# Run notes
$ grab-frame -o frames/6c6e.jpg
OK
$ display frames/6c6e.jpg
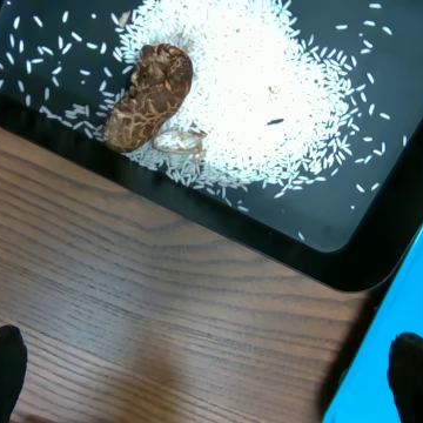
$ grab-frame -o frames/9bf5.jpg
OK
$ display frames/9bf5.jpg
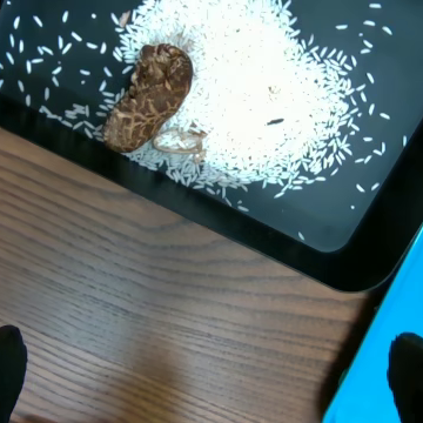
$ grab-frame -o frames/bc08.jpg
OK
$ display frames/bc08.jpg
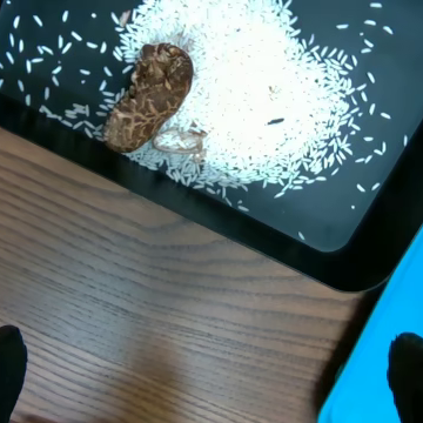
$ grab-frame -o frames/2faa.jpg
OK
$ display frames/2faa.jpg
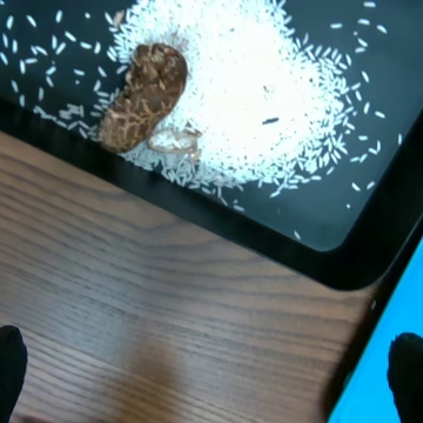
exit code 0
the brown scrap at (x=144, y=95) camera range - 19.8 centimeters
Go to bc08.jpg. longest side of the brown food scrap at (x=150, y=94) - 6.1 centimeters
